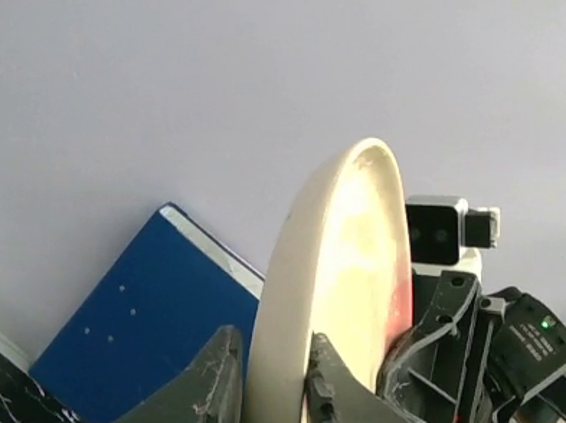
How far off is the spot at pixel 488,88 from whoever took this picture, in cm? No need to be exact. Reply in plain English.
The camera sees the spot at pixel 488,88 at a depth of 75 cm.
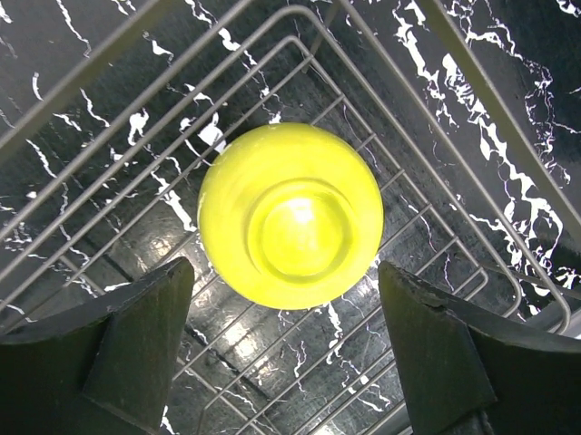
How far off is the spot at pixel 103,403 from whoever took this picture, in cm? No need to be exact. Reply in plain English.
The camera sees the spot at pixel 103,403 at a depth of 8 cm.
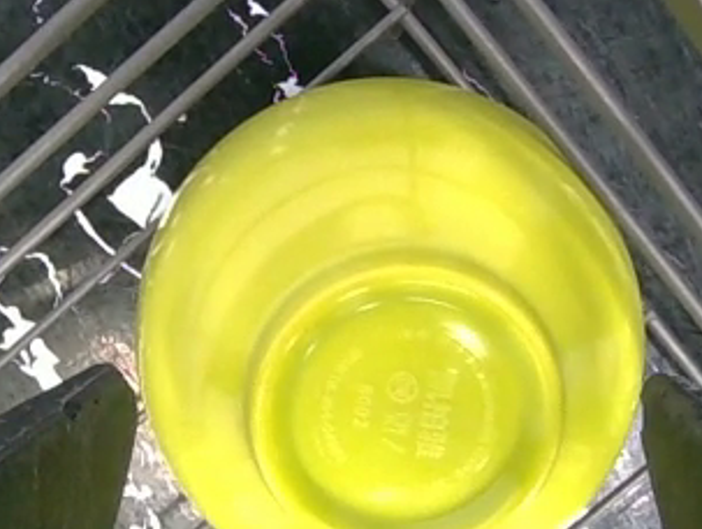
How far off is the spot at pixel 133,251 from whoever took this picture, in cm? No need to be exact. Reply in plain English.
The camera sees the spot at pixel 133,251 at a depth of 23 cm.
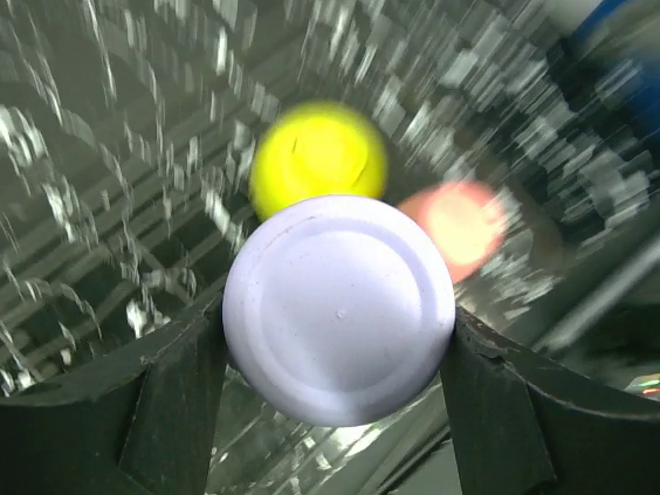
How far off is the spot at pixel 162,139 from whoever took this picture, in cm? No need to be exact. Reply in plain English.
The camera sees the spot at pixel 162,139 at a depth of 39 cm.
